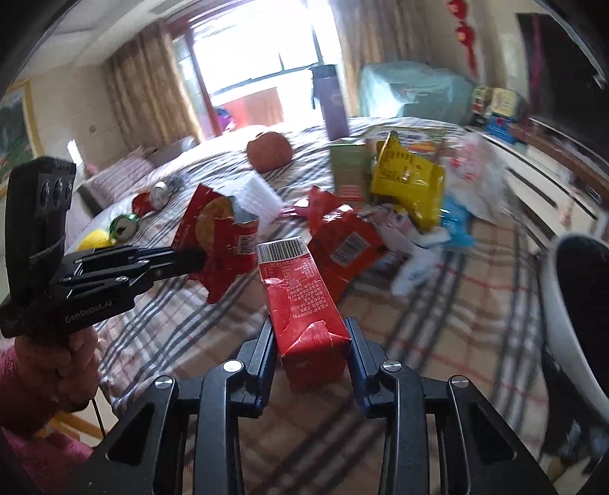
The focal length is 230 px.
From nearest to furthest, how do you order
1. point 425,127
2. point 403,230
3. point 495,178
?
point 403,230 < point 495,178 < point 425,127

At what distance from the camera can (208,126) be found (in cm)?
225.4

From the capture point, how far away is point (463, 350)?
11.6cm

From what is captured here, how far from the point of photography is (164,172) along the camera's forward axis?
1.558 metres

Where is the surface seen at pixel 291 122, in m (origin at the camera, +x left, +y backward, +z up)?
(0.289, -3.345, 2.283)

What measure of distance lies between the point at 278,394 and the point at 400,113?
1709 millimetres

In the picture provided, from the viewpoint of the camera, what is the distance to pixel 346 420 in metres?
0.108

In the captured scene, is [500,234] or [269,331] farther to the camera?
[500,234]

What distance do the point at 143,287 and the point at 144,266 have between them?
14 millimetres

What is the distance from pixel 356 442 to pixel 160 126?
303.7 centimetres

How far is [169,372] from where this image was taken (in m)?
0.146

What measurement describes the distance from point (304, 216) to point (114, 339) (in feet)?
0.875

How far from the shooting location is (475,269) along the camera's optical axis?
0.157m

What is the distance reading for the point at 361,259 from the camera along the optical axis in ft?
0.536

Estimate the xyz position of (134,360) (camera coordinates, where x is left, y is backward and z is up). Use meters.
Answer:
(0.167, -0.163, -0.094)

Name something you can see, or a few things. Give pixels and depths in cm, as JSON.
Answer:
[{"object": "red carton", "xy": [301, 301], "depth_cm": 11.4}]

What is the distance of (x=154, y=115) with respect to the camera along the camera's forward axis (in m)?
1.862

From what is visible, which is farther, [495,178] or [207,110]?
[207,110]
